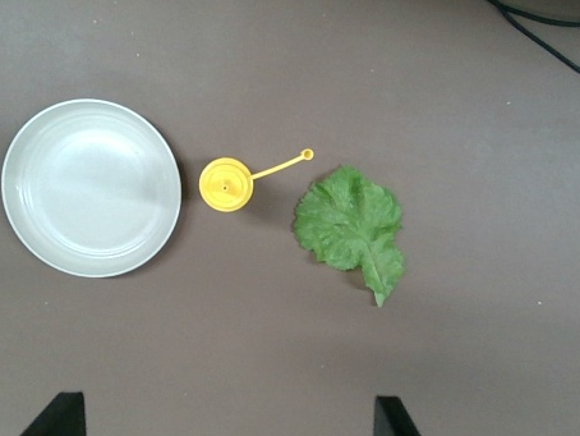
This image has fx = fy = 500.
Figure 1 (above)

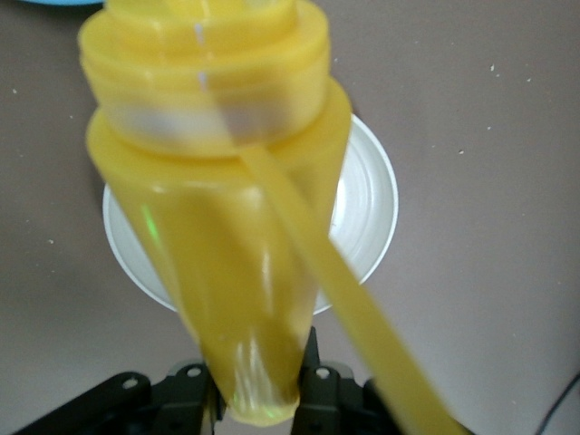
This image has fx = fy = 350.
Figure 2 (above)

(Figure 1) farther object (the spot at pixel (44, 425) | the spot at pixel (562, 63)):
the spot at pixel (562, 63)
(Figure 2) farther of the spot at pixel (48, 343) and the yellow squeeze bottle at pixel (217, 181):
the spot at pixel (48, 343)
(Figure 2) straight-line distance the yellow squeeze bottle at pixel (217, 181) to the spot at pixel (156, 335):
26 cm
